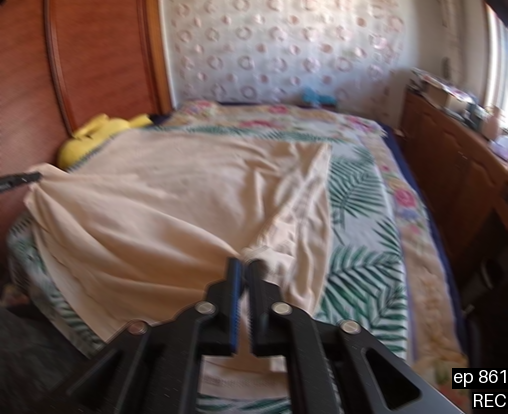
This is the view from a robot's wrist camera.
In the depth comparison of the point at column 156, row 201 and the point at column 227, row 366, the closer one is the point at column 227, row 366.
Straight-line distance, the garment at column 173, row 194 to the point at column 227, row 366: 22 centimetres.
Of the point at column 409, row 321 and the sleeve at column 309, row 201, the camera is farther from the point at column 409, row 321.
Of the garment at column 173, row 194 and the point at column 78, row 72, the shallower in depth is the garment at column 173, row 194.
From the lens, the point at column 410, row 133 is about 150 centimetres away.
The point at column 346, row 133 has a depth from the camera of 112 centimetres.
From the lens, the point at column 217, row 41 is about 169 centimetres away.
